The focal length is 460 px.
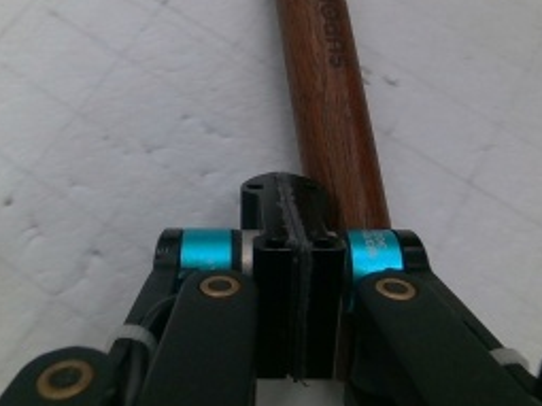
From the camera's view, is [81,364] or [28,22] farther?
[28,22]

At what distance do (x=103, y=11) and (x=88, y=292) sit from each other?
7.6cm

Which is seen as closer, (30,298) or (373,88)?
(30,298)

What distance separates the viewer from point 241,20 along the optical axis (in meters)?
0.126

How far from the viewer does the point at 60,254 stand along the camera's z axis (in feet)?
0.346

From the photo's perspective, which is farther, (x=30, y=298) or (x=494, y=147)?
(x=494, y=147)

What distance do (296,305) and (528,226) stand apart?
77 millimetres

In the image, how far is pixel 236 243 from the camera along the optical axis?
0.077m

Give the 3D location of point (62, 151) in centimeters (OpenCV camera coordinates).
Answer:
(-5.2, -1.3, 11.1)

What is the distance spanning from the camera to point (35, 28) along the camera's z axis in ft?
0.388

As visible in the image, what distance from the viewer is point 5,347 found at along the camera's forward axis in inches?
3.90

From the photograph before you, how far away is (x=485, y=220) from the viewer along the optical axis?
0.396 ft

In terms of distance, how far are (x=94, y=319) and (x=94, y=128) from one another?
0.154ft

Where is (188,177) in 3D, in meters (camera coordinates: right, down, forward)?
(-0.021, -0.006, 0.114)

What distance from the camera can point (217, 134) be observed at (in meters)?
0.117

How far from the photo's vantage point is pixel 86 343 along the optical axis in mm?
101

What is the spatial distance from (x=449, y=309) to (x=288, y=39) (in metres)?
0.063

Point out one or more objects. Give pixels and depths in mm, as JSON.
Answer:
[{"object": "handle", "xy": [326, 75], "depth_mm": 94}]
